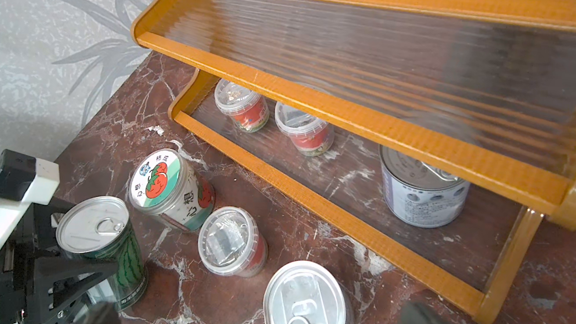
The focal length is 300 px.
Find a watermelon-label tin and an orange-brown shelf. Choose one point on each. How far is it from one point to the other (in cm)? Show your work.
Watermelon-label tin: pixel (100, 240), depth ≈ 32.2 cm
Orange-brown shelf: pixel (371, 103), depth ≈ 23.2 cm
Difference across the image ≈ 28.9 cm
Depth difference = 32.2 - 23.2 = 9.0 cm
Straight-line distance = √(difference across the image² + depth difference²) = √(28.9² + 9.0²) = 30.3 cm
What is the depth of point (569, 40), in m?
0.193
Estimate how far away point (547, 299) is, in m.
0.250
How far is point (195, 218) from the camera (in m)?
0.407
